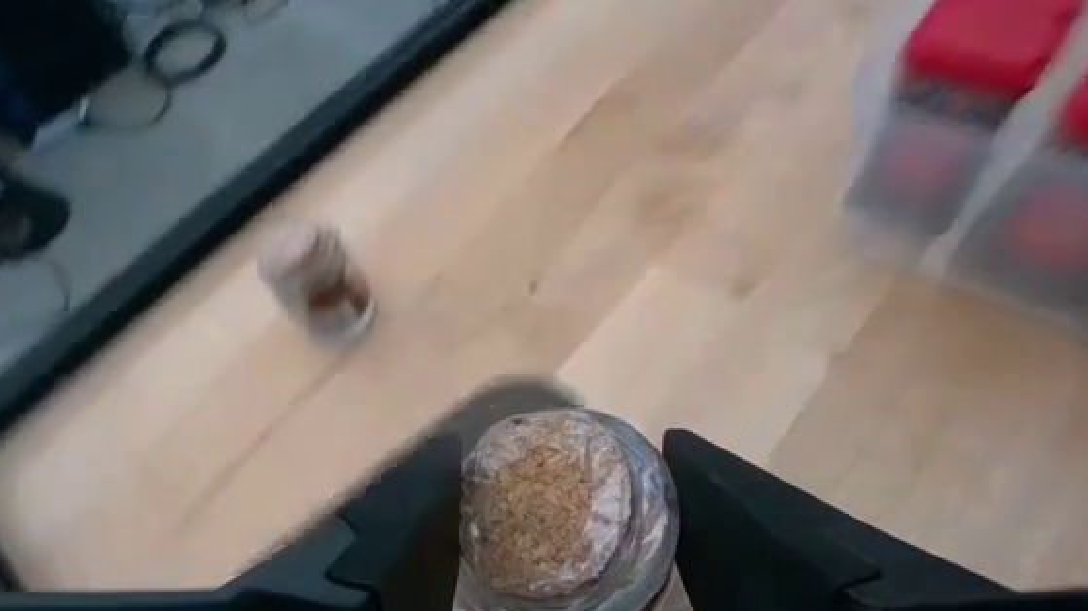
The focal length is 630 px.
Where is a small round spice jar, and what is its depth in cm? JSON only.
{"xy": [571, 526], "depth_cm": 8.9}
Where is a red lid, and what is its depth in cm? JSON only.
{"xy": [985, 41], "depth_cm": 23.2}
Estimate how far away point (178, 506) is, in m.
0.287
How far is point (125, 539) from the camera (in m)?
0.283
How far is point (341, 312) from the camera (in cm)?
30.6
